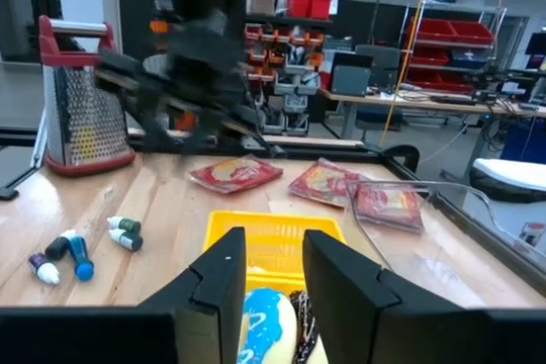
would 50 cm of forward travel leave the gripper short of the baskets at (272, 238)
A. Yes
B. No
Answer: B
